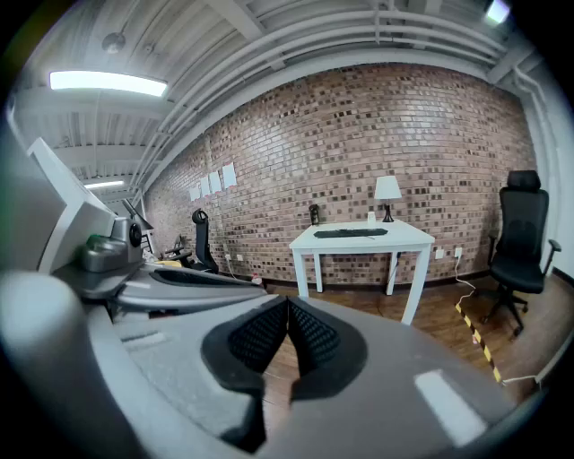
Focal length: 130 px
distance camera point (360, 305)
Report lengths in feet. Roughly is fine.
Answer: 4 ft.
Quick one: depth of point (230, 130)? Report lengths in feet. Roughly is fine.
Answer: 5 ft.
Depth to point (234, 156), please. Report lengths in feet. Roughly is fine.
Answer: 5 ft.
